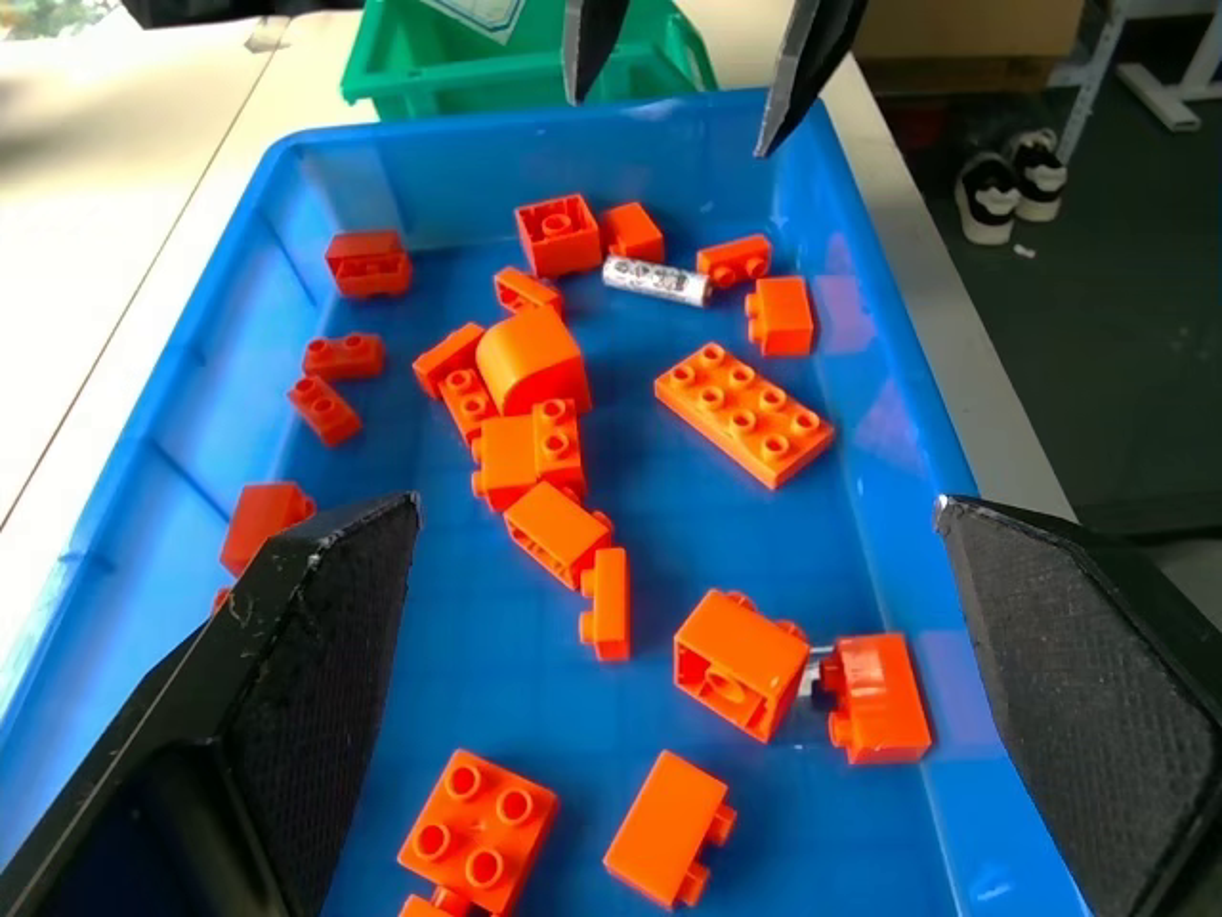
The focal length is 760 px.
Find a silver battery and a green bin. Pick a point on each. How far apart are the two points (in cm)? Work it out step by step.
Silver battery: pixel (646, 277), depth: about 30.9 cm
Green bin: pixel (455, 75), depth: about 31.5 cm
Offset in the image plane: about 11.9 cm
Depth offset = 31.5 - 30.9 = 0.6 cm
Distance = sqrt(offset in the image plane^2 + depth offset^2) = sqrt(11.9^2 + 0.6^2) = 11.9 cm
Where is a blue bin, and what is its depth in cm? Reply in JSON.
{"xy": [837, 554], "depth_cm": 23.4}
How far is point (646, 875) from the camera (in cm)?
17.0
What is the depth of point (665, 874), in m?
0.17
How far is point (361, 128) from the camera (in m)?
0.32
